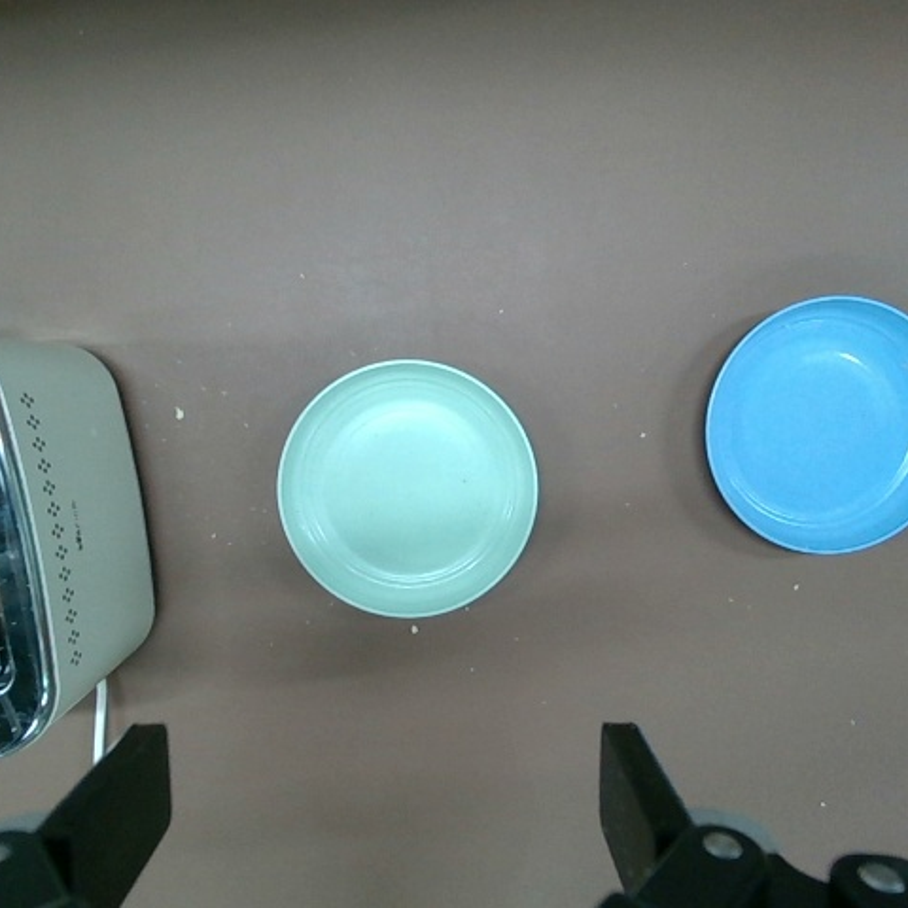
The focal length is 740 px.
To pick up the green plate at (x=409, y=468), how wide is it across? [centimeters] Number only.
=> 19.8
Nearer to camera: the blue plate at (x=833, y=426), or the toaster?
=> toaster
